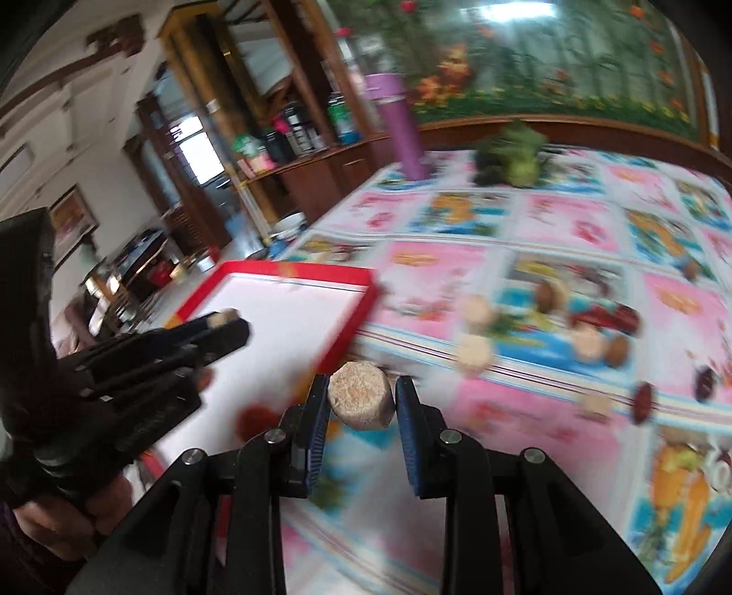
1. How far off is pixel 488,187 from whoever took this picture (cm)?
approx. 37.6 centimetres
2. What distance separates pixel 275,366 from pixel 123,262 (cm)?
approx. 385.8 centimetres
3. Could you estimate how far pixel 429,330 is from the camera (cm)?
approx. 22.4 centimetres
4. Does pixel 381,542 lie farther from the camera than pixel 123,262?
no
5. depth check: pixel 283,303 vs pixel 308,427, which is farther
pixel 283,303
6. How much distance separates the camera from pixel 275,366 (cm)?
approx. 24.5 centimetres
7. If I drew a straight line from pixel 381,542 to pixel 308,427, how long would it be (cm)?
approx. 10.2 centimetres
